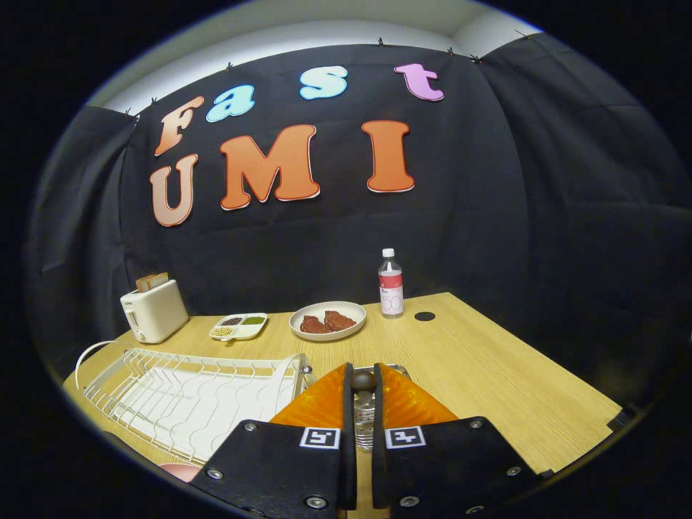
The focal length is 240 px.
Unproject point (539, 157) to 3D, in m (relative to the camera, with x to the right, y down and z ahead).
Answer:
(0.782, -0.502, 0.634)

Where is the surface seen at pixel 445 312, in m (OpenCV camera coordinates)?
(0.251, 0.153, 0.546)

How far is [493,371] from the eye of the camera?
0.279 m

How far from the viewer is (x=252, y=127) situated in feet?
2.322

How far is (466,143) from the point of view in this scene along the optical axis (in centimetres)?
71.9

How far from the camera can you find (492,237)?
75.7cm

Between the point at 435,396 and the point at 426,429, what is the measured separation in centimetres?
26.8

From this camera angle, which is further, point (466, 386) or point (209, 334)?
point (209, 334)

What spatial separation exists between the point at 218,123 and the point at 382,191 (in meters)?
0.751

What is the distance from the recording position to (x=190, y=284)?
0.776m

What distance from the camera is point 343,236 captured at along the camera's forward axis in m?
0.751

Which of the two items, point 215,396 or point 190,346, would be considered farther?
point 190,346

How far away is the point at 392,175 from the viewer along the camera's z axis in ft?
2.395

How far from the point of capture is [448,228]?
2.467ft

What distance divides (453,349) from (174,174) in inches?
45.07

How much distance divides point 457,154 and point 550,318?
827 millimetres

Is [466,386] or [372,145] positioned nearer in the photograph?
[466,386]

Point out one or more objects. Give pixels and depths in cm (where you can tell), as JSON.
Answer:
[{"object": "silvery stem", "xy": [365, 397]}, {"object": "white wire dish rack", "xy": [182, 396]}, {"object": "light wood tabletop", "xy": [506, 375], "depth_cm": 25.9}]
